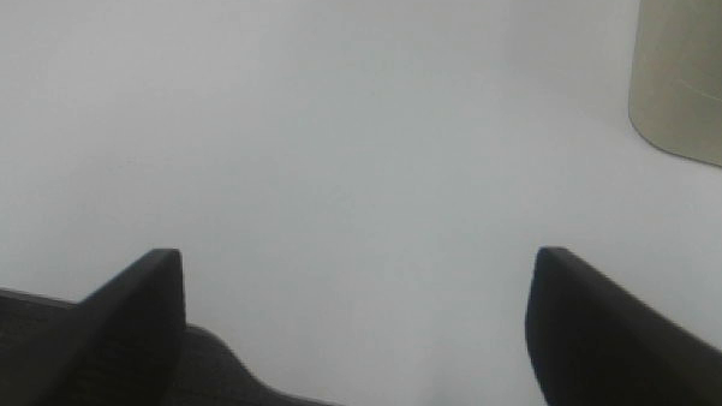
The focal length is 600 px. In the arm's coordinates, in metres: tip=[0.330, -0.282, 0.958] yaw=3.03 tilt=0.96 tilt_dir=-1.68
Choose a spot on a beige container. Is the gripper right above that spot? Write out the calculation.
Beige container: at (693, 12)
Where the gripper would land: below the image
Error right in the image ≈ 0.178 m
Error up in the image ≈ 0.187 m
Image right, in the arm's axes = (cos(yaw), sin(yaw)) = (cos(3.03), sin(3.03)) = (-0.994, 0.111)
Image up, in the arm's axes = (-sin(yaw), cos(yaw)) = (-0.111, -0.994)
Move = error right × image right + error up × image up = 0.178 × (-0.994, 0.111) + 0.187 × (-0.111, -0.994) = (-0.198, -0.166) m
New position = tip + move = (0.330, -0.282) + (-0.198, -0.166) = (0.132, -0.448) m
Length of the move = √((-0.198)² + (-0.166)²) = 0.258 m
Lined up (within 0.02 m)? 0.258 ≥ 0.02, so no
